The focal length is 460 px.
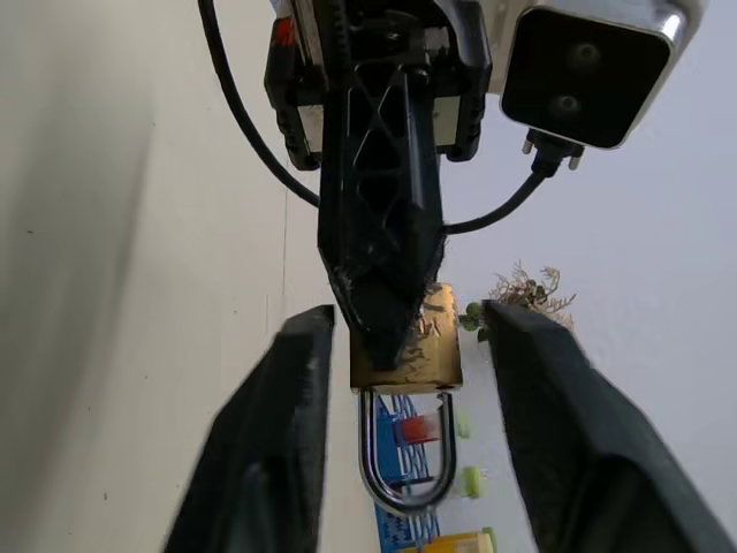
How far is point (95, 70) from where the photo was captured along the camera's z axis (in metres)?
0.255

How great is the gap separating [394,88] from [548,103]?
0.227 ft

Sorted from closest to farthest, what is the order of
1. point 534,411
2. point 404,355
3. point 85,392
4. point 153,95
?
point 534,411 → point 404,355 → point 85,392 → point 153,95

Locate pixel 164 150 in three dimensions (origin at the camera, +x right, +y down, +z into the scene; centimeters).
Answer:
(-13.4, -8.4, 29.7)

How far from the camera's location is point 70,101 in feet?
0.757

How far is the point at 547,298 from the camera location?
0.773 m

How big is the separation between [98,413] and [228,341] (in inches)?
4.72

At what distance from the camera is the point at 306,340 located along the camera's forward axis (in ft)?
0.260

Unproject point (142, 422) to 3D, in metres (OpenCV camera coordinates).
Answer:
(-0.110, 0.072, 0.220)

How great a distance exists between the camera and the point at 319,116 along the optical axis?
0.133m

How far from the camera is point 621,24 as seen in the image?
12.3cm

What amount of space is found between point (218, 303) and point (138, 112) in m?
0.134

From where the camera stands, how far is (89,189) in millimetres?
227

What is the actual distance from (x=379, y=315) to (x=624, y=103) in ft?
0.361

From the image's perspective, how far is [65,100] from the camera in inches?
8.96

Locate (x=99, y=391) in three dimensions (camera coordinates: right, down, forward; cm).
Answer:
(-12.0, 5.2, 20.2)

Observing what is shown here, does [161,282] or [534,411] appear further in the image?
[161,282]

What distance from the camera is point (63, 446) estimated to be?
0.585 feet

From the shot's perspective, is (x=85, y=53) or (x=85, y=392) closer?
(x=85, y=392)

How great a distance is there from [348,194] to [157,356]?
0.626 ft

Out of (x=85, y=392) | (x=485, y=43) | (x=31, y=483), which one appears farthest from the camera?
(x=85, y=392)

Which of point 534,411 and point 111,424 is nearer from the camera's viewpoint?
point 534,411

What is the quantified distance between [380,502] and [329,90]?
0.321 ft
